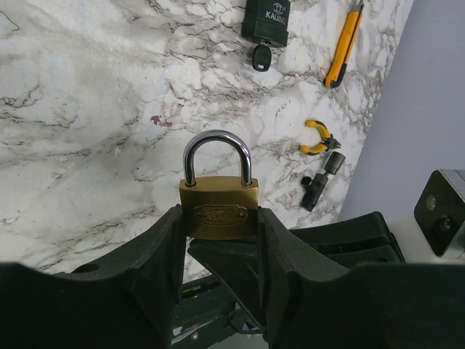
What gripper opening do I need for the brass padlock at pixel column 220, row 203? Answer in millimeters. About 36 millimeters.
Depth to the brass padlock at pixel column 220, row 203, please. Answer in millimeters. About 132 millimeters.
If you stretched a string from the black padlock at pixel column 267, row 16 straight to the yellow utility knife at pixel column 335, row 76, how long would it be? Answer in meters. About 0.210 meters.
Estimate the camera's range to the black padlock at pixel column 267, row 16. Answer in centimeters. About 29.9 centimeters.
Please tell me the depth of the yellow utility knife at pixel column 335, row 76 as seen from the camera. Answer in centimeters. About 46.3 centimeters.
